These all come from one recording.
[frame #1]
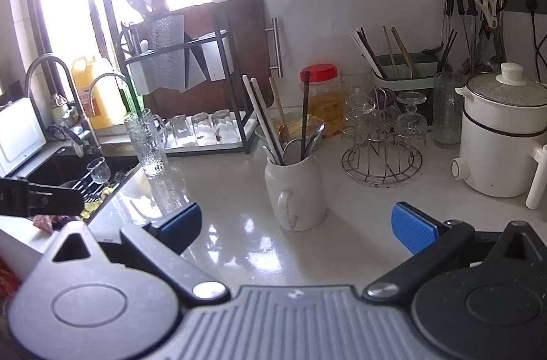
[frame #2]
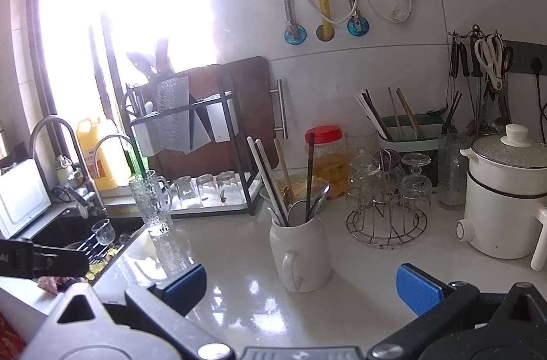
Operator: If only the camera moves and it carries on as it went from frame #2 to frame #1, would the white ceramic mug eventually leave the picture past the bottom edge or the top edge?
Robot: the top edge
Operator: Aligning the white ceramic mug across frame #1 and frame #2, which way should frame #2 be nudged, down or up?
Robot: up
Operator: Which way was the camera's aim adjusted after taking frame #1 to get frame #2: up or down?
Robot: up
